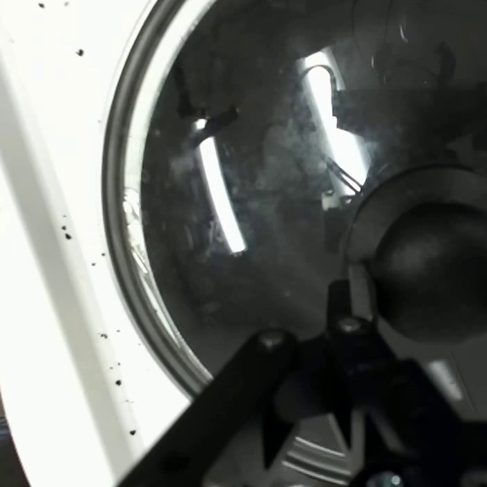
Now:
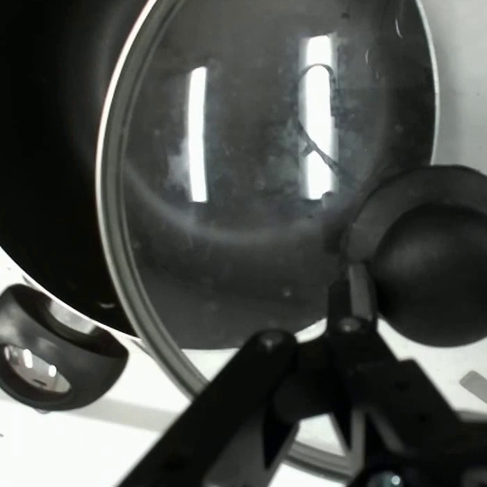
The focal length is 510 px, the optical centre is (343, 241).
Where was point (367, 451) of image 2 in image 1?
on the gripper
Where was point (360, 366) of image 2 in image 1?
on the gripper
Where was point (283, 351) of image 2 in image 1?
on the gripper
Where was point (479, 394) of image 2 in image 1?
out of view
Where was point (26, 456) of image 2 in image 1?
out of view
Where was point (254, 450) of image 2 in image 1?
on the gripper
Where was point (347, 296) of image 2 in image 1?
on the gripper
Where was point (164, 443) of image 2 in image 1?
on the gripper
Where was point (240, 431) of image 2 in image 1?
on the gripper
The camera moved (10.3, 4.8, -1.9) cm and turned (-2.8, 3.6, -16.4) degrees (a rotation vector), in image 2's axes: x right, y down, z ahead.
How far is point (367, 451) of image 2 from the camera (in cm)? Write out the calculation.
In image 1: it moves with the camera, so can't triangulate
Estimated depth: about 9.8 cm
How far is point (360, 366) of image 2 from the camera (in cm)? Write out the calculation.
In image 1: it moves with the camera, so can't triangulate
Estimated depth: about 10.5 cm
